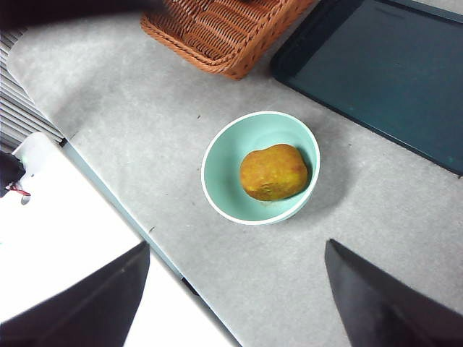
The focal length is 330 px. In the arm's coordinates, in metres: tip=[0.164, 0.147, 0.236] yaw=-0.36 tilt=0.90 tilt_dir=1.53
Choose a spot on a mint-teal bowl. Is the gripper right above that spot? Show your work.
Mint-teal bowl: at (216, 173)
Going straight down, the gripper lands at: (321, 303)
Offset right in the image ≈ -0.086 m
Offset up in the image ≈ 0.125 m
Image right, in the arm's axes = (cos(yaw), sin(yaw)) = (cos(-0.36), sin(-0.36)) = (0.936, -0.352)
Image up, in the arm's axes = (-sin(yaw), cos(yaw)) = (0.352, 0.936)
Move = offset right · image right + offset up · image up = -0.086 · (0.936, -0.352) + 0.125 · (0.352, 0.936) = (-0.036, 0.147) m
Target = tip + move = (0.164, 0.147) + (-0.036, 0.147) = (0.128, 0.294) m
Distance to move = √((-0.036)² + 0.147²) = 0.151 m
Lined up (within 0.02 m)? 0.151 ≥ 0.02, so no
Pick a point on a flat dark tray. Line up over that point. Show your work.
Flat dark tray: at (377, 71)
Going straight down, the gripper lands at: (321, 303)
Offset right in the image ≈ 0.091 m
Offset up in the image ≈ 0.241 m
Image right, in the arm's axes = (cos(yaw), sin(yaw)) = (cos(-0.36), sin(-0.36)) = (0.936, -0.352)
Image up, in the arm's axes = (-sin(yaw), cos(yaw)) = (0.352, 0.936)
Move = offset right · image right + offset up · image up = 0.091 · (0.936, -0.352) + 0.241 · (0.352, 0.936) = (0.170, 0.194) m
Target = tip + move = (0.164, 0.147) + (0.170, 0.194) = (0.334, 0.341) m
Distance to move = √(0.170² + 0.194²) = 0.258 m
Lined up before moving (within 0.02 m)? 0.258 ≥ 0.02, so no
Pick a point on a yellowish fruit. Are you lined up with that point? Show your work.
Yellowish fruit: at (273, 172)
Going straight down, the gripper lands at: (321, 303)
Offset right in the image ≈ -0.024 m
Offset up in the image ≈ 0.113 m
Image right, in the arm's axes = (cos(yaw), sin(yaw)) = (cos(-0.36), sin(-0.36)) = (0.936, -0.352)
Image up, in the arm's axes = (-sin(yaw), cos(yaw)) = (0.352, 0.936)
Move = offset right · image right + offset up · image up = -0.024 · (0.936, -0.352) + 0.113 · (0.352, 0.936) = (0.017, 0.114) m
Target = tip + move = (0.164, 0.147) + (0.017, 0.114) = (0.181, 0.261) m
Distance to move = √(0.017² + 0.114²) = 0.115 m
Lined up (within 0.02 m)? 0.115 ≥ 0.02, so no
